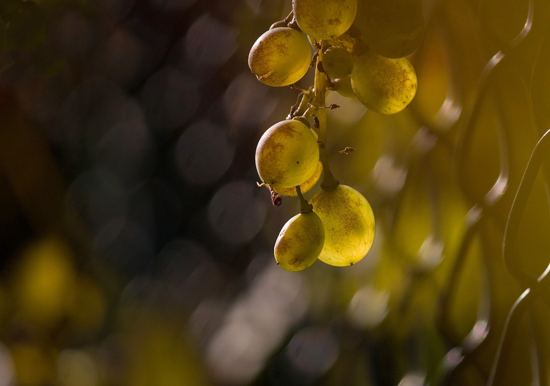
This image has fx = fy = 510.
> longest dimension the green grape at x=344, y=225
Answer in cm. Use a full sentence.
The actual length of the green grape at x=344, y=225 is close to 1.8 centimetres.
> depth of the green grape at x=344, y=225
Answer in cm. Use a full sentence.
The green grape at x=344, y=225 sits 11.2 centimetres from the camera.
